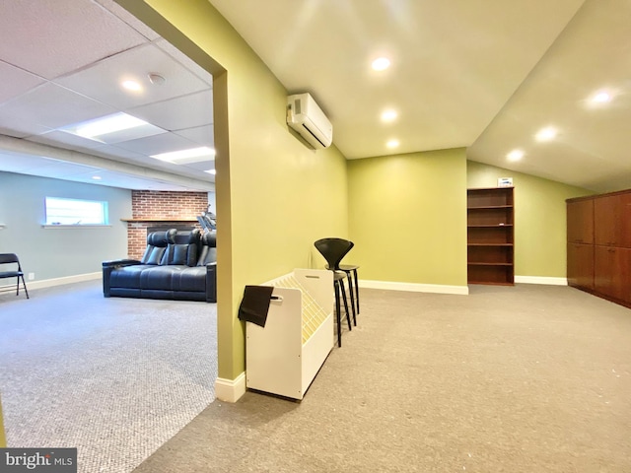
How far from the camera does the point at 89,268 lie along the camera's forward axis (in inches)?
230

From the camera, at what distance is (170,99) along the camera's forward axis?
7.74ft

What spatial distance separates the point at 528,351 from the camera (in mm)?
2184

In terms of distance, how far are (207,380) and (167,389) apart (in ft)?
0.83

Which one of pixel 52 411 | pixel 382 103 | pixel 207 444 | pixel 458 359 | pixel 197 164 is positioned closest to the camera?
pixel 207 444

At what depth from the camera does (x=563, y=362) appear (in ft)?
6.56

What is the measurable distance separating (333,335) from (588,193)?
5.45 metres

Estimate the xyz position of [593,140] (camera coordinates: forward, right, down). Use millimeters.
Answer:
(3043, 3288, -1139)

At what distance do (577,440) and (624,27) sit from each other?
2.57 meters

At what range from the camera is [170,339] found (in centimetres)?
255

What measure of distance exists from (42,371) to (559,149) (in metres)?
6.05

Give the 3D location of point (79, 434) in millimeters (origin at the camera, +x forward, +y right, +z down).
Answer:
(1349, -1240, 1038)

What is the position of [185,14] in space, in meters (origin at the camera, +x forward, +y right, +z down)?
(1.30, -0.66, -1.13)

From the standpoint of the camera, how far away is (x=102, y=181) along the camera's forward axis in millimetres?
5562

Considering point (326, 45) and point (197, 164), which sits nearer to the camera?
point (326, 45)

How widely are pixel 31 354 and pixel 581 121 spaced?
19.2ft

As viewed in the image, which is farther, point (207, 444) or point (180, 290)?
point (180, 290)

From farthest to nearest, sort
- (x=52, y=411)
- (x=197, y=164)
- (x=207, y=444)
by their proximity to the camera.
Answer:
(x=197, y=164), (x=52, y=411), (x=207, y=444)

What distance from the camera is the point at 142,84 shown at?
6.89ft

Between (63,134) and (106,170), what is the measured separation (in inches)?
54.6

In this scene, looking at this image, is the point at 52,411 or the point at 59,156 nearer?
the point at 52,411

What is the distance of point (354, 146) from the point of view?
3.96 meters

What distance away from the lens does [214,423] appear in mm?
1420
